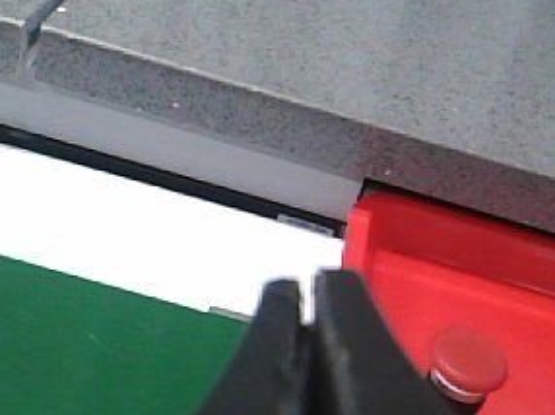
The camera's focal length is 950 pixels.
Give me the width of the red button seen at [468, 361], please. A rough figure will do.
3 centimetres
